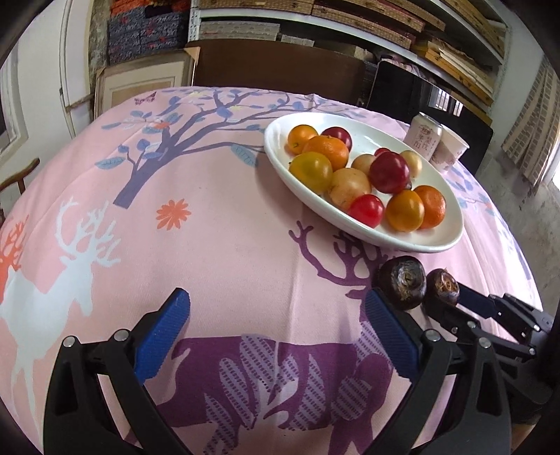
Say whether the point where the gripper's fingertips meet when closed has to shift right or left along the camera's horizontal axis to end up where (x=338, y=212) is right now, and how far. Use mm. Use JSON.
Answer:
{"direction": "right", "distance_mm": 42}

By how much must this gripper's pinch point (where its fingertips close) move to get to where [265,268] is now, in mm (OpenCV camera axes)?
(-7, -8, 17)

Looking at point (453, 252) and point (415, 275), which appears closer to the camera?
point (415, 275)

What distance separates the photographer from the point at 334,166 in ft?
0.621

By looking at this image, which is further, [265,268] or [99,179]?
[99,179]

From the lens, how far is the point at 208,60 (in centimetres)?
75.8

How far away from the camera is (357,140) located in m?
0.295

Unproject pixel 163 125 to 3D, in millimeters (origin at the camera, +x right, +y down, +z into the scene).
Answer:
(-174, -162, 270)

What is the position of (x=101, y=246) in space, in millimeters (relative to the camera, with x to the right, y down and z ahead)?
(-144, 13, 133)

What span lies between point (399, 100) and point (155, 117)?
105.9 cm

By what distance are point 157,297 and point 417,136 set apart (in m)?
0.434

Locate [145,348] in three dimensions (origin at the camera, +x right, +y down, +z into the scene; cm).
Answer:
(-5.0, 4.5, 6.2)

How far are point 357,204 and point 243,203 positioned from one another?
95mm

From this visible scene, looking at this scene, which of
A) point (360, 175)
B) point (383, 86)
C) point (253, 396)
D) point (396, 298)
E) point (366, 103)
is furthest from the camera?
point (366, 103)

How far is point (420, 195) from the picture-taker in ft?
0.582

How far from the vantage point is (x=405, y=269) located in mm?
140

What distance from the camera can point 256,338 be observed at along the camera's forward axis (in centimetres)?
11.6

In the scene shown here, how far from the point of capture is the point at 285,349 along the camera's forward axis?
0.114 metres

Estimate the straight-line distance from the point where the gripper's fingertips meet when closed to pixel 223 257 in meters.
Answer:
0.045

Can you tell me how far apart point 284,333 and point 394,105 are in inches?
44.81

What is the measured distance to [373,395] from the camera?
0.097m

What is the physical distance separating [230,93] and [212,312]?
435 millimetres

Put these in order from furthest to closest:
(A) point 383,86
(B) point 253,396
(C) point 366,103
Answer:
(C) point 366,103
(A) point 383,86
(B) point 253,396

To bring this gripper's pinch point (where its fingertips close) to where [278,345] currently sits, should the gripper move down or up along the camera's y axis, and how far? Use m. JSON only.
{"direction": "down", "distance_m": 0.034}

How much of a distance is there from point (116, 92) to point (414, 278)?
4.549 ft

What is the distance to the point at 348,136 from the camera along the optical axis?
0.232m

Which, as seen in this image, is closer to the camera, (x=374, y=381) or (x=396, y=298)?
(x=374, y=381)
